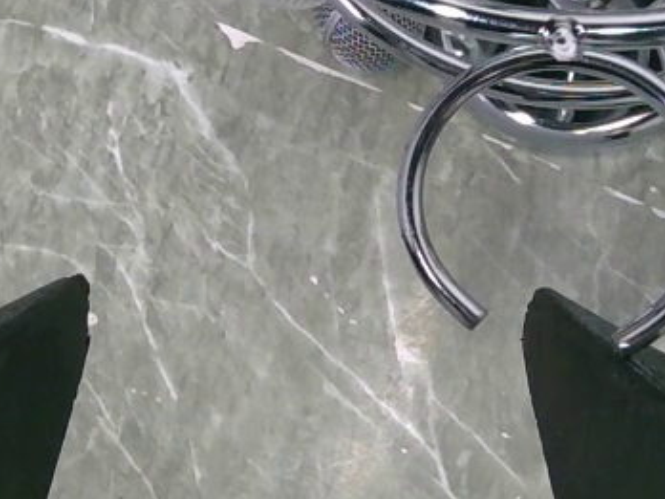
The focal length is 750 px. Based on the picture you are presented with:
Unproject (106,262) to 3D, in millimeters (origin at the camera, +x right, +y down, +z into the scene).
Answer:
(-127, 7, 421)

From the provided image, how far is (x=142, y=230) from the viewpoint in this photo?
1.361ft

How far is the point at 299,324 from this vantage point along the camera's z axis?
0.389 m

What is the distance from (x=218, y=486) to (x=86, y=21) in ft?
0.885

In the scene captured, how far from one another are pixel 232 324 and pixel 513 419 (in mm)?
150

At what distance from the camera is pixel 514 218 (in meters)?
0.357

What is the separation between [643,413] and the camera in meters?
0.092

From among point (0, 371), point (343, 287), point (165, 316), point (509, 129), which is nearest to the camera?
point (0, 371)

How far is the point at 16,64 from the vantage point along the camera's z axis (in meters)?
0.438

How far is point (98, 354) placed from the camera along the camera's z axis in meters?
0.423

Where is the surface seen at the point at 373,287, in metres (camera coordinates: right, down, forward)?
(0.021, 0.019, 0.377)

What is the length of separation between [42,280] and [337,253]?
178 mm

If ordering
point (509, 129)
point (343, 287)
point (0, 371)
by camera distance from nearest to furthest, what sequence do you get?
point (0, 371) < point (509, 129) < point (343, 287)

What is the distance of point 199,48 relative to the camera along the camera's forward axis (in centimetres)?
40.4

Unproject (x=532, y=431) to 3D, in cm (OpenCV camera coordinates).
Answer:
(9.4, 8.5, 35.6)

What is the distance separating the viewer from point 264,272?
394 mm

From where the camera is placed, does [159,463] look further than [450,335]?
Yes

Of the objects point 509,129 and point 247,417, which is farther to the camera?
point 247,417

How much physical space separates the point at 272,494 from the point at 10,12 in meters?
0.317

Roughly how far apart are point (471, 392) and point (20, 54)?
32.1 cm

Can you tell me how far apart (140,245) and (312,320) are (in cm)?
10.7

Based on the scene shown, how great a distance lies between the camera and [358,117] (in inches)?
14.89
